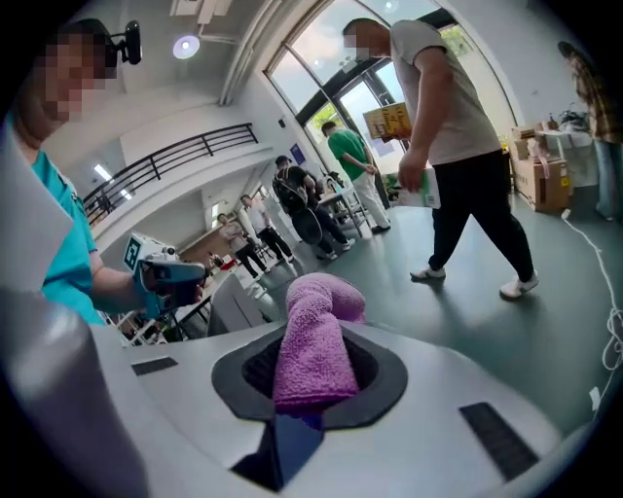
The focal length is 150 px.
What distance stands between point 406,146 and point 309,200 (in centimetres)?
184.4

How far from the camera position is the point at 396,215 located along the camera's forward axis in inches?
87.59

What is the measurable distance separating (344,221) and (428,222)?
64.29 inches

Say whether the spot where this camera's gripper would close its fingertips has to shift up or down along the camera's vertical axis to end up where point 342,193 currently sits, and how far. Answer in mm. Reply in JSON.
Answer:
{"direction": "up", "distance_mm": 841}

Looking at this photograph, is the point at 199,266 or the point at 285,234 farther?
the point at 285,234

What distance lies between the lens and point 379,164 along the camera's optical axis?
2311 mm

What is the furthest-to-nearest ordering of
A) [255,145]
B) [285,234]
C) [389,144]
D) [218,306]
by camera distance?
[285,234], [255,145], [389,144], [218,306]

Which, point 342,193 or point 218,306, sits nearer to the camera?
point 218,306

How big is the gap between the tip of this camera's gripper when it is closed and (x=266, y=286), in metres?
2.523

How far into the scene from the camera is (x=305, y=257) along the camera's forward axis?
269.1 cm

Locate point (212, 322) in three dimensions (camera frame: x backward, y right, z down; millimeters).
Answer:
(-454, -391, 290)

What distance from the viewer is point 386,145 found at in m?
2.014

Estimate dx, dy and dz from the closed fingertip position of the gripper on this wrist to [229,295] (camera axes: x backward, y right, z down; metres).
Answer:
(-0.491, -0.387, 0.170)

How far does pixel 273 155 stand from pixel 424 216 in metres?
3.420

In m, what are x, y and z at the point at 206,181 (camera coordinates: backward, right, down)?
(-2.282, -2.068, -1.253)

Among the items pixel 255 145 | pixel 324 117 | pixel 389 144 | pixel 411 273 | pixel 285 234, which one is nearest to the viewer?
pixel 411 273

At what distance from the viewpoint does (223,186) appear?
140.89 inches

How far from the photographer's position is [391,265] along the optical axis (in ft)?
4.321

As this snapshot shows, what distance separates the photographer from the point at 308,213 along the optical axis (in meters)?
1.746

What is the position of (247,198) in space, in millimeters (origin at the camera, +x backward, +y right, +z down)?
(-2625, -1310, -935)

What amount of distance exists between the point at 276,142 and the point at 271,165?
71.8 centimetres

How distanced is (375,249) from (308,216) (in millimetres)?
918

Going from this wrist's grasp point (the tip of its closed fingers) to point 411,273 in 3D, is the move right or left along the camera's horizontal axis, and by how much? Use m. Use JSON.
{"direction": "right", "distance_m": 0.803}

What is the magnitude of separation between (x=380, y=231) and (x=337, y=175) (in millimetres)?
1396

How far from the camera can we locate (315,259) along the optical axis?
2.377m

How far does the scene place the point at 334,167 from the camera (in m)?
2.876

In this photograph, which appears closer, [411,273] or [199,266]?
[199,266]
